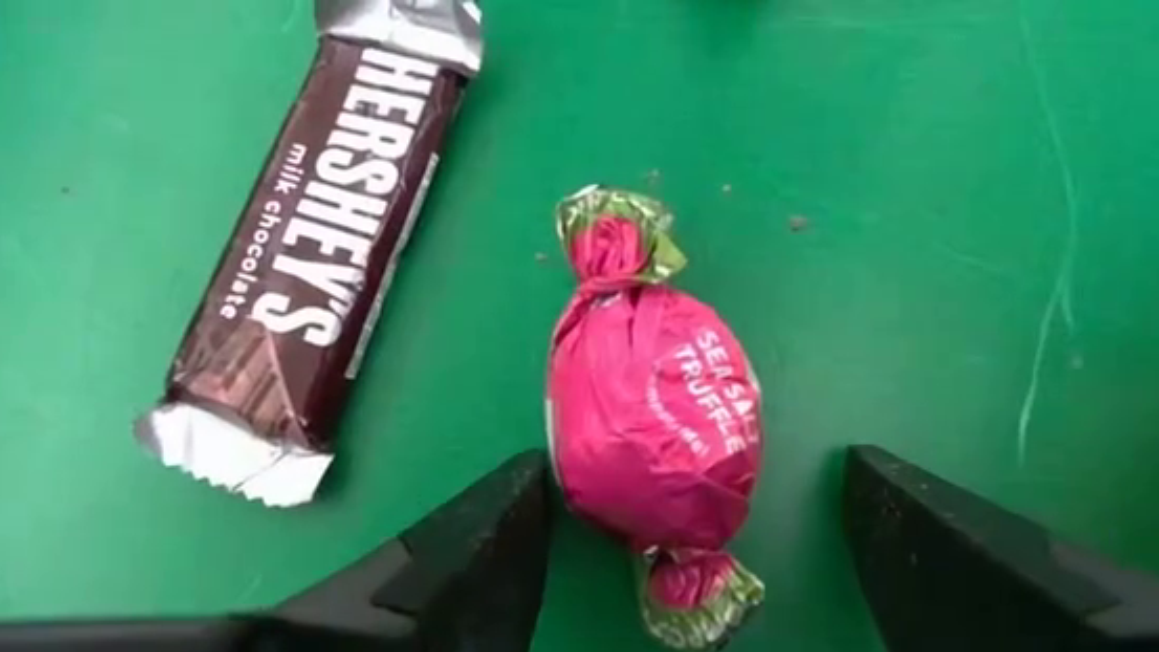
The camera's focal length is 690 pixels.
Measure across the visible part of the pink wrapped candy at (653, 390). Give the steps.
Actual span ≈ 6.3 cm
Edge pixels: (651, 197), (656, 637)
Span in pixels = √((656 − 651)² + (637 − 197)²) = 440 px
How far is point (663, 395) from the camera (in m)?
0.087
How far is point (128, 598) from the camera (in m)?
0.109
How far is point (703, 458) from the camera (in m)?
0.085
